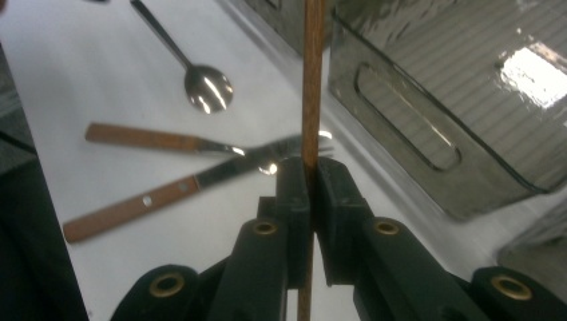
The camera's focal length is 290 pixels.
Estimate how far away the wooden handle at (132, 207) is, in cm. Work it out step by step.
Physical size ~ 9.7 cm
Edge pixels: (64, 235), (196, 182)
Size in pixels = sqrt((196 - 64)**2 + (235 - 182)**2) = 142 px
Depth = focal length * physical size / size in pixels = 290 * 9.7 / 142 = 19.8 cm
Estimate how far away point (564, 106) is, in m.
0.227
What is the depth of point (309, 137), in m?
0.089
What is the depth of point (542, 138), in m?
0.217
